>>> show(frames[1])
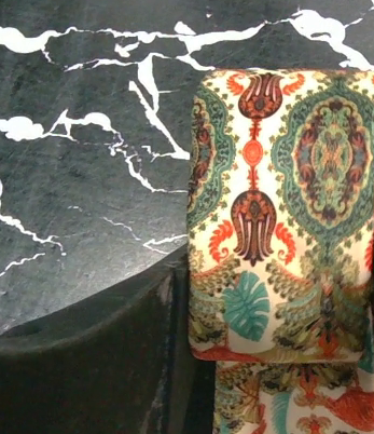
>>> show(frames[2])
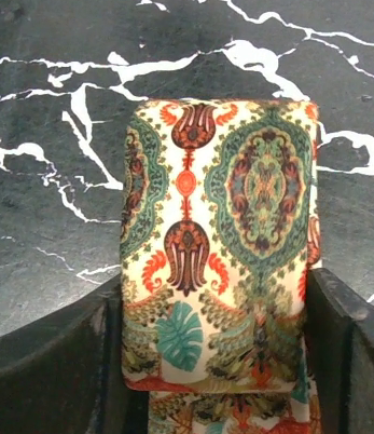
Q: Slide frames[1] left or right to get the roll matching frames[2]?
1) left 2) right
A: 1
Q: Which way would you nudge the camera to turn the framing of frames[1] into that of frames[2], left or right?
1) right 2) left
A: 1
